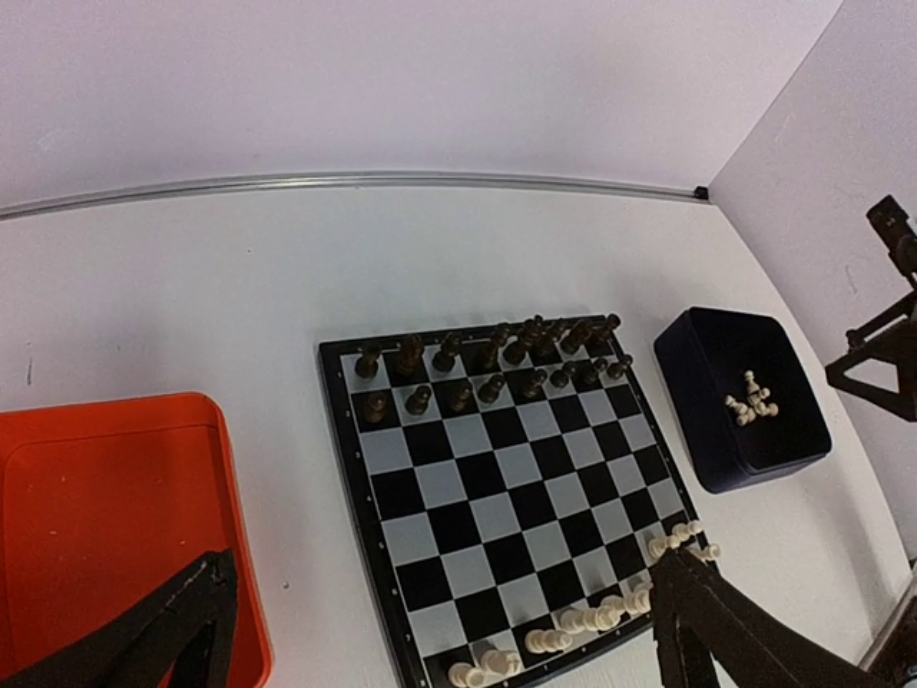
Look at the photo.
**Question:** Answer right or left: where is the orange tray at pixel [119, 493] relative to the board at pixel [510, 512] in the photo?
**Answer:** Left.

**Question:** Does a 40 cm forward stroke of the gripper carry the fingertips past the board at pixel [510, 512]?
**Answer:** Yes.

